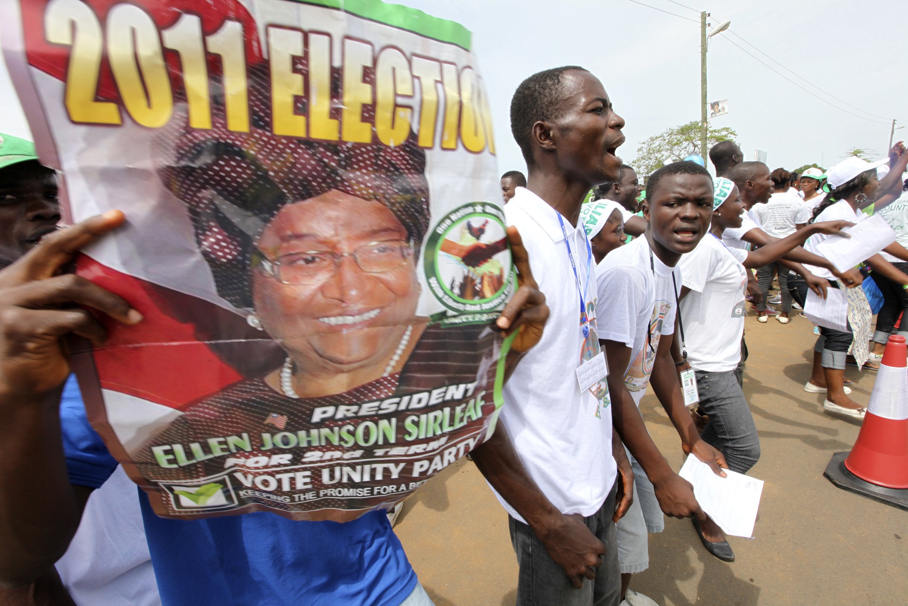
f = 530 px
[request] Can you estimate how far the blue lanyard located at (578, 277) is from the id badge on lanyard located at (598, 360)? Roughly is fine. Reply in plain English.
[reply] Close to 180 mm.
[request] How far is the blue lanyard located at (578, 277) from me, looking through this camera? Roughly is fine. Reply in plain English.
[reply] Roughly 1101 mm from the viewpoint.
